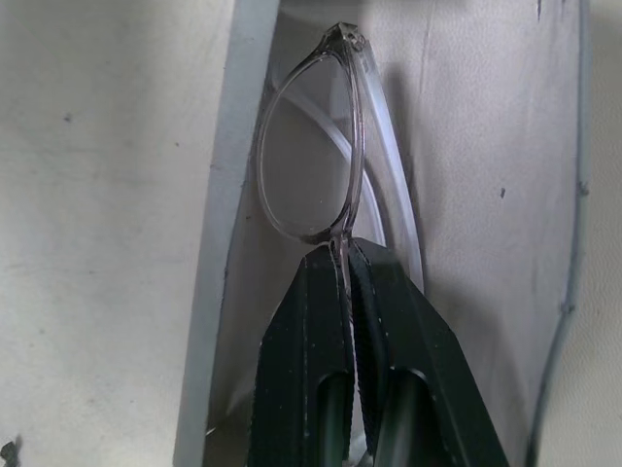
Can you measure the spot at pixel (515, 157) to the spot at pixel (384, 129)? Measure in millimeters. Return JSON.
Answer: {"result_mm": 36}
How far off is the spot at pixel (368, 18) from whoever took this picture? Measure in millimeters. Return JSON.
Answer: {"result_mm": 113}
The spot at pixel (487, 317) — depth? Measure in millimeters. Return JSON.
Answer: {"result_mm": 96}
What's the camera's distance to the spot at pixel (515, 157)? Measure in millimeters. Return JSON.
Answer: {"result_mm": 102}
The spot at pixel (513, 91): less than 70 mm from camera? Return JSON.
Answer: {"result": false}
